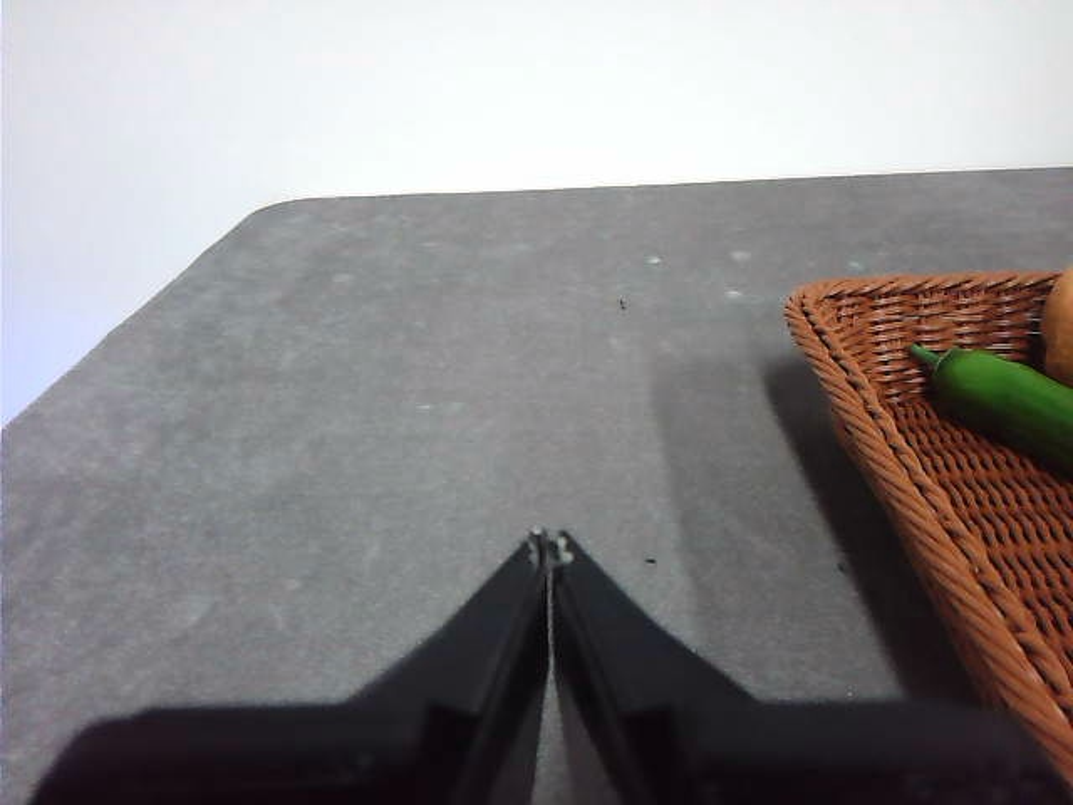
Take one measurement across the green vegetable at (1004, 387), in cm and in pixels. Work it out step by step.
Actual size: about 3.4 cm
Endpoints: (981, 433), (1018, 362)
Apparent size = sqrt((1018 - 981)^2 + (433 - 362)^2) = 80 px
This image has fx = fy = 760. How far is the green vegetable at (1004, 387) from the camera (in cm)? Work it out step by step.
Distance from the camera = focal length * actual size / apparent size = 760 * 3.4 / 80 = 32.3 cm
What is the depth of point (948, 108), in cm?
69.4
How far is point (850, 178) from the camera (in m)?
0.719
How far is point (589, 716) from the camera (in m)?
0.091
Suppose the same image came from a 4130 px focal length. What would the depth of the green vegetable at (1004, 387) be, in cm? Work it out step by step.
Distance from the camera = focal length * actual size / apparent size = 4130 * 3.4 / 80 = 175.5 cm
